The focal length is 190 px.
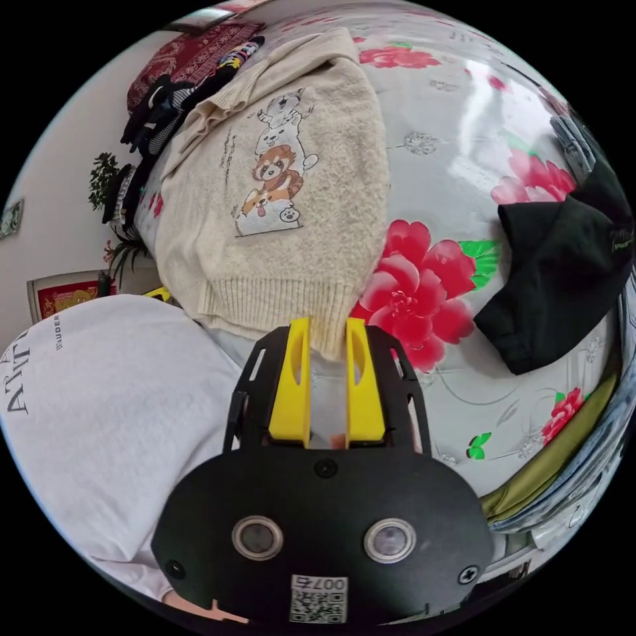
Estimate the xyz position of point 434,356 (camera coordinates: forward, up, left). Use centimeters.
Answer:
(15.6, -3.0, -10.8)

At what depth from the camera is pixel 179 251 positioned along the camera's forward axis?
0.306 meters

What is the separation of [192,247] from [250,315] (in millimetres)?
192

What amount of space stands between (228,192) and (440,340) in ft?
1.163

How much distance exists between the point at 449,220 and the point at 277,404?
7.73 inches

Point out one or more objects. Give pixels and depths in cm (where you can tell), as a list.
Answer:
- red pillow (193,53)
- flower-print bed (451,173)
- black garment (564,265)
- cream sweater (278,218): 19.6 cm

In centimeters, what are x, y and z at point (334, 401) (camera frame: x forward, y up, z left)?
(21.3, -9.2, -1.8)

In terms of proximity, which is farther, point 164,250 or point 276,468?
point 164,250

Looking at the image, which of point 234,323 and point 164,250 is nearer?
point 234,323

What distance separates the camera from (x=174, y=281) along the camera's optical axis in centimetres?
33.0

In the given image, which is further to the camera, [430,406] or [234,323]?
[234,323]

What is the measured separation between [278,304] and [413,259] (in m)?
0.152

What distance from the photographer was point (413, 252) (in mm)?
152

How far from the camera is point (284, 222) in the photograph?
0.636 ft

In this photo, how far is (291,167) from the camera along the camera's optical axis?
0.187m

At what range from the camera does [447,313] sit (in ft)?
0.479

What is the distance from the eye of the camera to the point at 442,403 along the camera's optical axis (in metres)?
0.155

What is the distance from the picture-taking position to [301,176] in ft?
0.598
